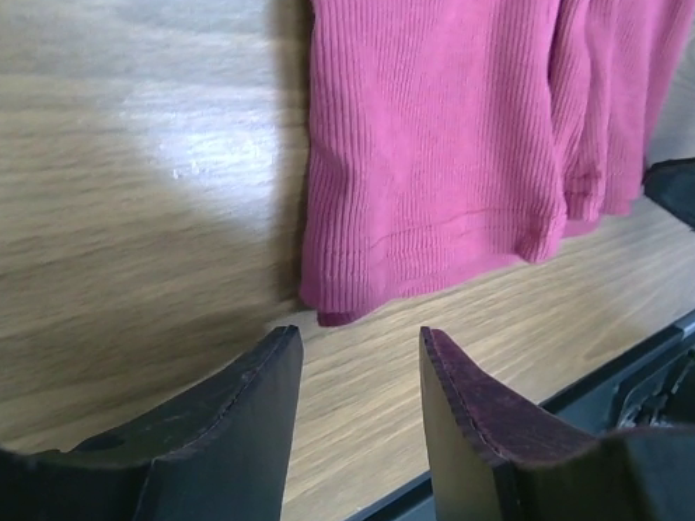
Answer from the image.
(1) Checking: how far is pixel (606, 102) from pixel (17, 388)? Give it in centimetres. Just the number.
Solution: 19.5
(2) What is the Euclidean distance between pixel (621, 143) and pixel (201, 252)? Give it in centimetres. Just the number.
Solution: 17.1
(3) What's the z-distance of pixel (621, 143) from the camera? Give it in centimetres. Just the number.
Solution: 21.3
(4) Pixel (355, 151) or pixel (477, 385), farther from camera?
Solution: pixel (355, 151)
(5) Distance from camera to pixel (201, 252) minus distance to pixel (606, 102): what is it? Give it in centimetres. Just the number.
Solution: -5.6
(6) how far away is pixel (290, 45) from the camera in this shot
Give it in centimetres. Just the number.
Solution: 12.9
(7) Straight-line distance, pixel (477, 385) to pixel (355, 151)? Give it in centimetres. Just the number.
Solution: 6.6
